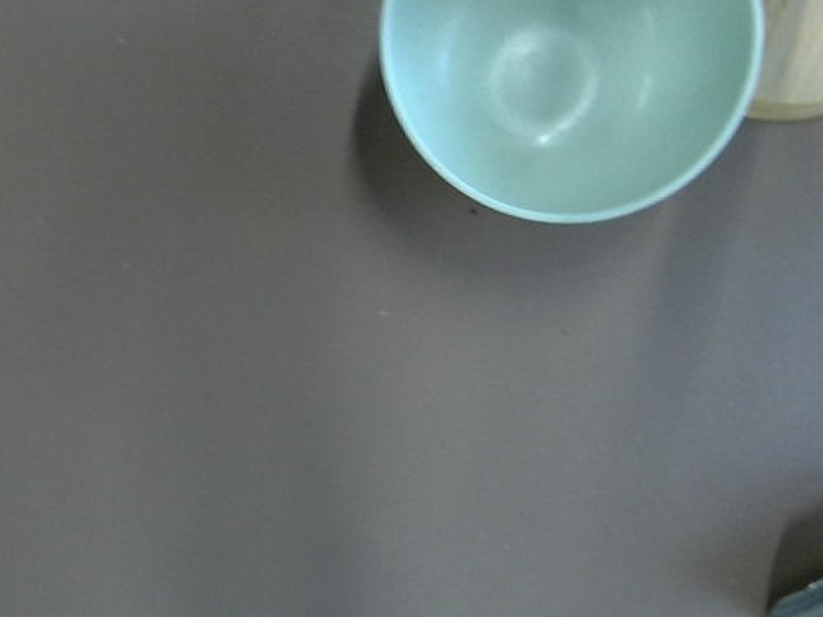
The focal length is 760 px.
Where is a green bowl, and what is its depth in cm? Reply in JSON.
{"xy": [569, 50], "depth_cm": 31.5}
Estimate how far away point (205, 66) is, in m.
0.328
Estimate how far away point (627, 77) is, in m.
0.310
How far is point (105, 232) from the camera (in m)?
0.331
